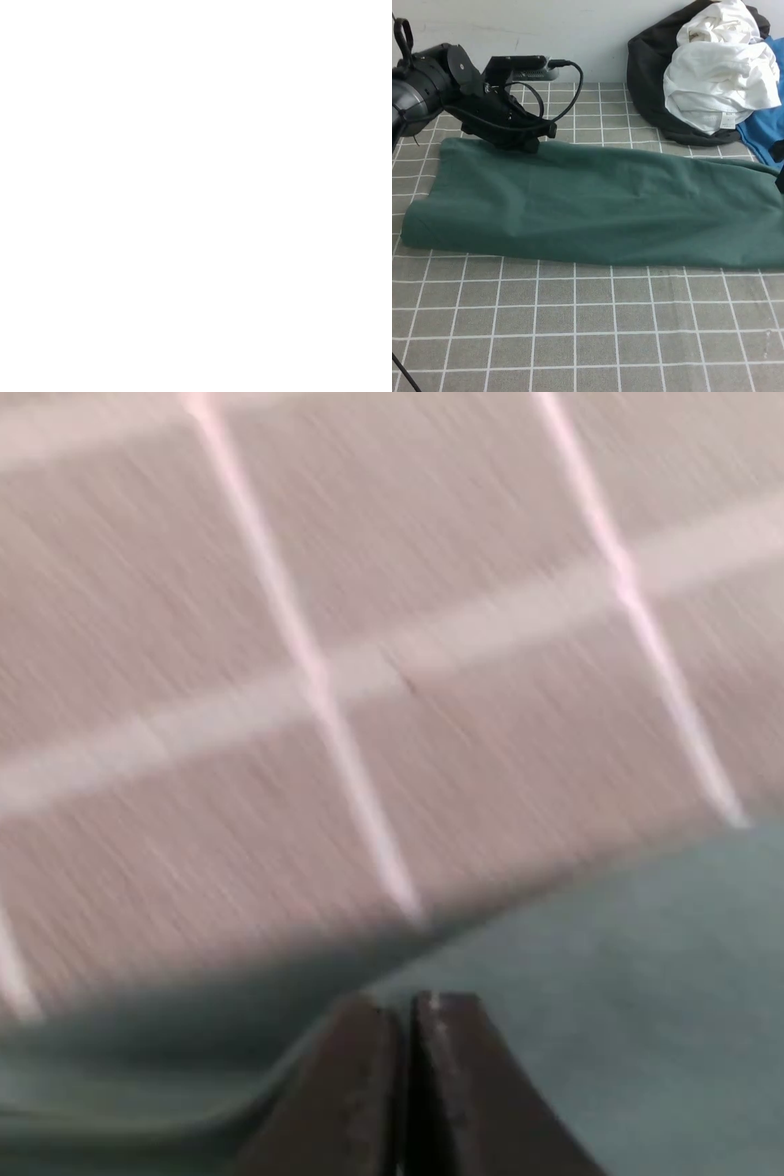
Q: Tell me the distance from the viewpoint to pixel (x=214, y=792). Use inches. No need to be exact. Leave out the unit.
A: 6
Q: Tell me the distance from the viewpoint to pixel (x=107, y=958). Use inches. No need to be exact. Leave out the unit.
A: 6
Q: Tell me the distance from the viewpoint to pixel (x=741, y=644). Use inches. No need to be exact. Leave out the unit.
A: 7
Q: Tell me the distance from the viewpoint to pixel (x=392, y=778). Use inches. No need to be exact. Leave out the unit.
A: 7
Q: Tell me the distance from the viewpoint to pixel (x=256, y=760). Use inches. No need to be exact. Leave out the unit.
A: 6
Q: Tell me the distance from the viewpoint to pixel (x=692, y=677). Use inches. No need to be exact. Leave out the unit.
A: 7
